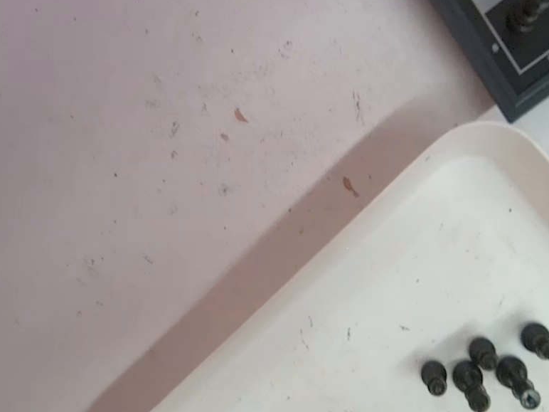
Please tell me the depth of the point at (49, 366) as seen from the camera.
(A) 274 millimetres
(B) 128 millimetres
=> (A) 274 millimetres
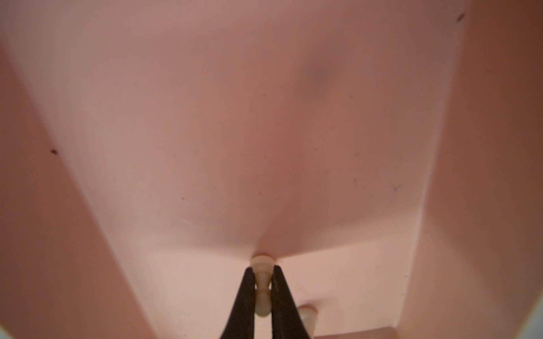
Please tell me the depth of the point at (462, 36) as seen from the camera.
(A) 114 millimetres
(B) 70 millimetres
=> (B) 70 millimetres
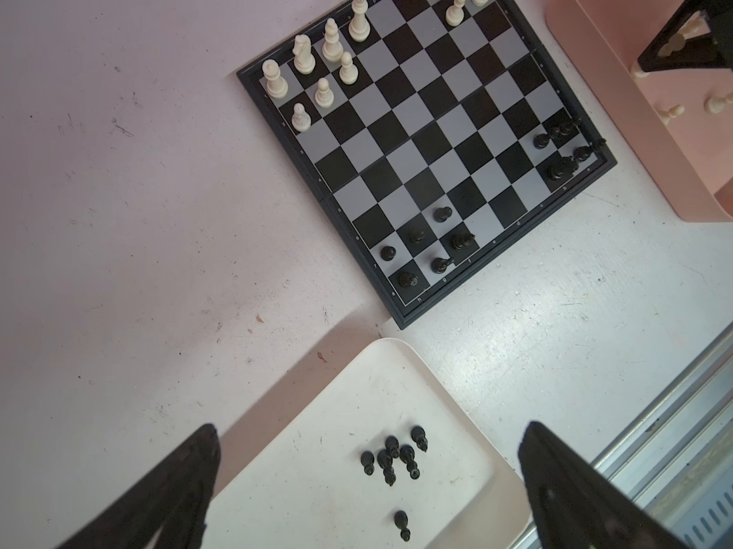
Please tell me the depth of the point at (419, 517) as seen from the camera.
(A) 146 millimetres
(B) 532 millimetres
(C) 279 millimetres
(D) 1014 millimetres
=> (C) 279 millimetres
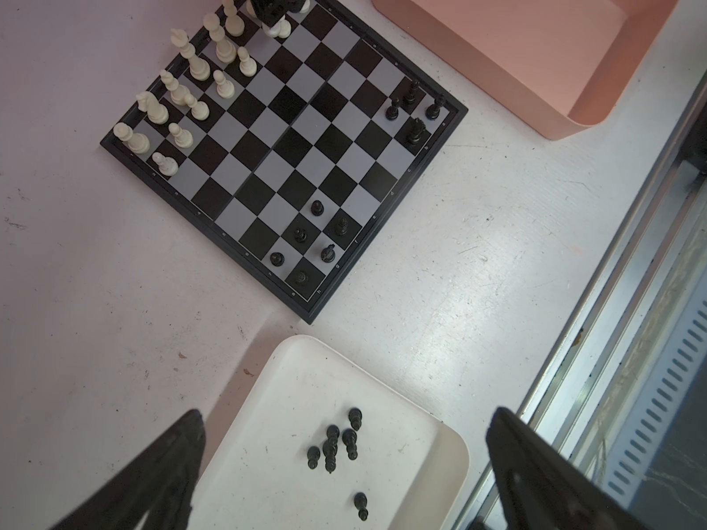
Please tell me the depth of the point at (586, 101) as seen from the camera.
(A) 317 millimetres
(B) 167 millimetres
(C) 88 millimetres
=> (A) 317 millimetres
